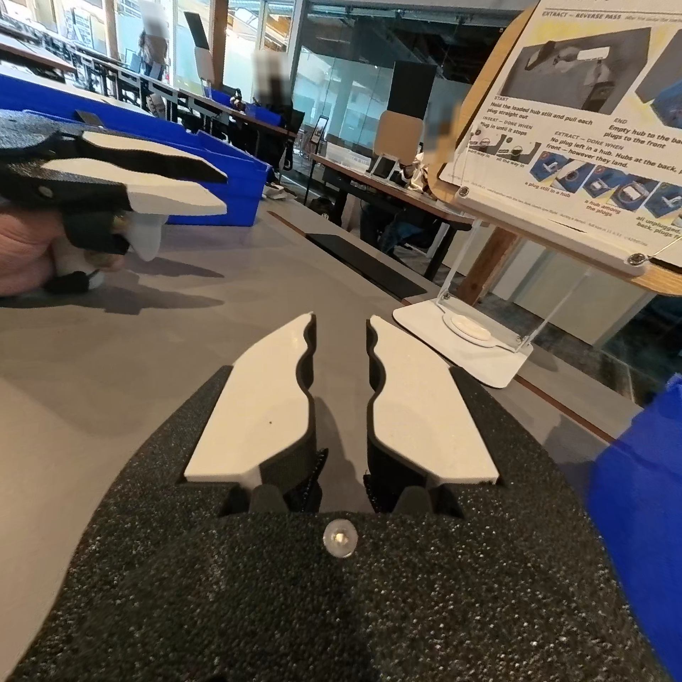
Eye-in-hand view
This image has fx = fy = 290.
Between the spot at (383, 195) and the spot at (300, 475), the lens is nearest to the spot at (300, 475).
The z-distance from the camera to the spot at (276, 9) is 478 cm.
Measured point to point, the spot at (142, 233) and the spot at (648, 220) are 45 cm apart.
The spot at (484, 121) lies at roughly 36 cm from the camera.
